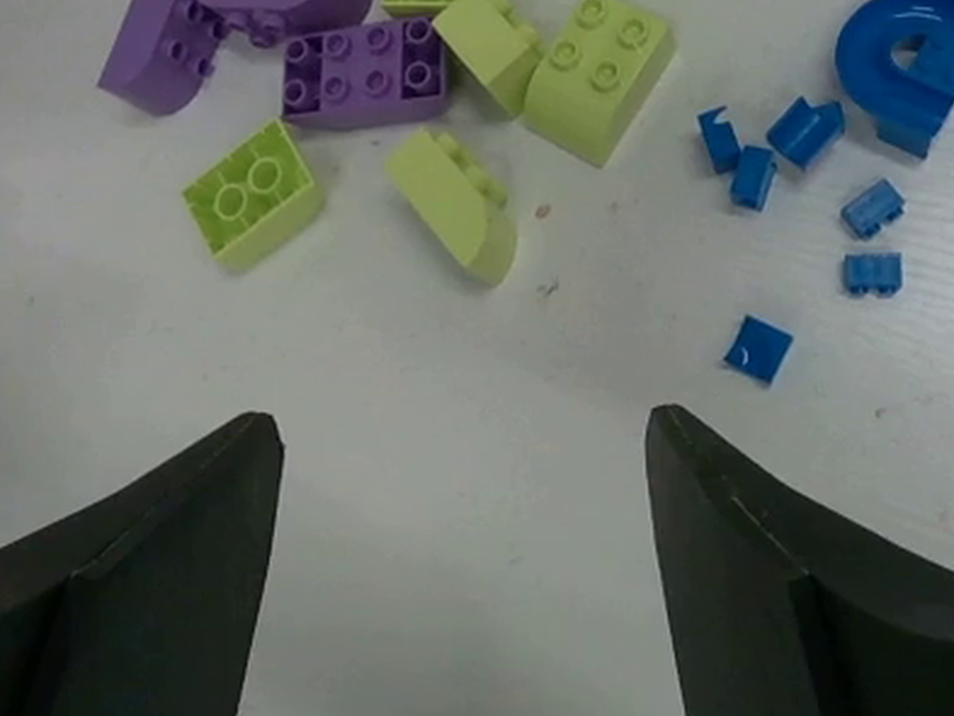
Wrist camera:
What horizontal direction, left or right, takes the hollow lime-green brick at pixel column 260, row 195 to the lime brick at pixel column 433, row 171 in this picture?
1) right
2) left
1) right
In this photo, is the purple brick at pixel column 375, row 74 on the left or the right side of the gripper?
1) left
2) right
1) left
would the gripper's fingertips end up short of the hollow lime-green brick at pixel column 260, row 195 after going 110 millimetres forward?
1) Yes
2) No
1) Yes
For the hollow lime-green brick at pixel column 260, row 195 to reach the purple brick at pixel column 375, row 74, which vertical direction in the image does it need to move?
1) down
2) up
2) up
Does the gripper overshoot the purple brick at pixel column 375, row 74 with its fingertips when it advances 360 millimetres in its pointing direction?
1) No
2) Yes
2) Yes
